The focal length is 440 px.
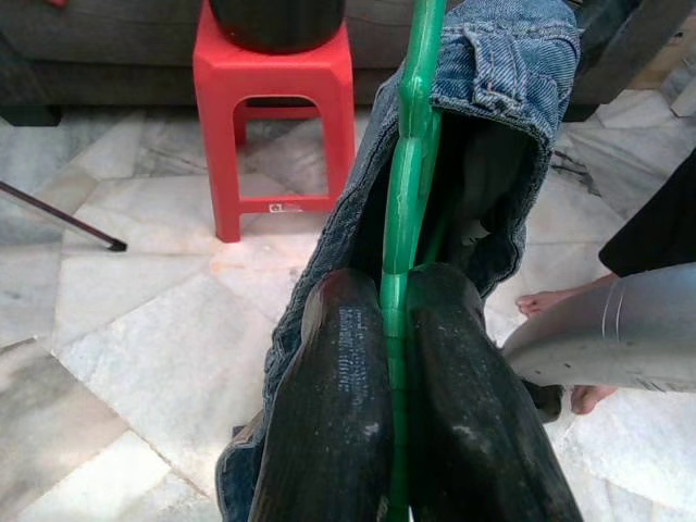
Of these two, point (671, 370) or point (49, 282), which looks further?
point (49, 282)

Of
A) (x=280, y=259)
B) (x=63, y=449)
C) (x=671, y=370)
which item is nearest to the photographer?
(x=671, y=370)

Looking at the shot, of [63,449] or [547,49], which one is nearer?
[547,49]

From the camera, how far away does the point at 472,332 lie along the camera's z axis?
0.217 feet

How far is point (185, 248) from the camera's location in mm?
958

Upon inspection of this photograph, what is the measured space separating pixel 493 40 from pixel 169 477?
0.797m

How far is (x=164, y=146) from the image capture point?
1.118m

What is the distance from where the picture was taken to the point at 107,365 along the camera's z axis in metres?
0.804

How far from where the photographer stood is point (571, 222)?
1.078m

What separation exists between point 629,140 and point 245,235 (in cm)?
112.9

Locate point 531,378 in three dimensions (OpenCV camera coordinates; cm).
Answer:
(21.5, 14.0, 51.0)

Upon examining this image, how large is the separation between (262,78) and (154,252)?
45.3 cm

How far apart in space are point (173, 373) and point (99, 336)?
0.166 m

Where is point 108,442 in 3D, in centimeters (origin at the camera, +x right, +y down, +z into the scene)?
(-40.0, 30.7, 73.3)

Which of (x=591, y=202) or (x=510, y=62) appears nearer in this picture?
(x=510, y=62)

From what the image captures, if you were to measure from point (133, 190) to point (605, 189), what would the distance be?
119.4 centimetres

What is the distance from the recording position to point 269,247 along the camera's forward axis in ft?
3.223

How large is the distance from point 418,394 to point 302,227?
0.970 metres

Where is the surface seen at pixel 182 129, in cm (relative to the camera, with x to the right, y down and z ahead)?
(-43.5, -34.1, 115.6)

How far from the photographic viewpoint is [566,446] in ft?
2.625

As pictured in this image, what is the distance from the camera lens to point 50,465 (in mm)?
708

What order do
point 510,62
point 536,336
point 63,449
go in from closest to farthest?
point 510,62
point 536,336
point 63,449

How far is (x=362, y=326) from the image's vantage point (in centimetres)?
6.8
